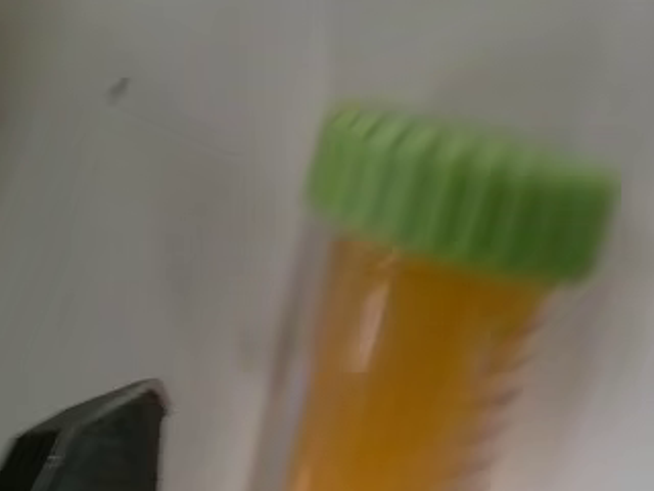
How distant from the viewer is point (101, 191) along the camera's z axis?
0.375 ft

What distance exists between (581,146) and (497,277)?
27mm

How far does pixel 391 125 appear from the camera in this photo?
0.089 metres

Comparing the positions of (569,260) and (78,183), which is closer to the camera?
(569,260)

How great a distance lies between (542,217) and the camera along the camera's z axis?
0.278 ft

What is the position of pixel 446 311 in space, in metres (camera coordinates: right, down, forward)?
(0.013, 0.007, 0.089)

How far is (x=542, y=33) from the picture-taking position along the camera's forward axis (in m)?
0.103

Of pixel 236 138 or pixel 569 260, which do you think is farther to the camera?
pixel 236 138

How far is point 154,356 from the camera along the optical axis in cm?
11.7

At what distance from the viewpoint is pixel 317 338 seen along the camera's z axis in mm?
98

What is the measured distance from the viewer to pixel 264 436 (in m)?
0.115

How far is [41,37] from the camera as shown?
0.112 m

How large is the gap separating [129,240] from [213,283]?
0.52 inches

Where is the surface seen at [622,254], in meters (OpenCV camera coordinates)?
(0.039, 0.001, 0.106)

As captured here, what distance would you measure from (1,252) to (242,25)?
0.047 meters

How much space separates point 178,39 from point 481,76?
4.0cm

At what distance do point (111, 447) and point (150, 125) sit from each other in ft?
0.146

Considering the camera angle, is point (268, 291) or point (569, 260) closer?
point (569, 260)

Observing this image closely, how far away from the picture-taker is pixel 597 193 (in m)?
0.087

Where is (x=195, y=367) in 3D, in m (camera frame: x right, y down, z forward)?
(-0.019, 0.018, 0.117)
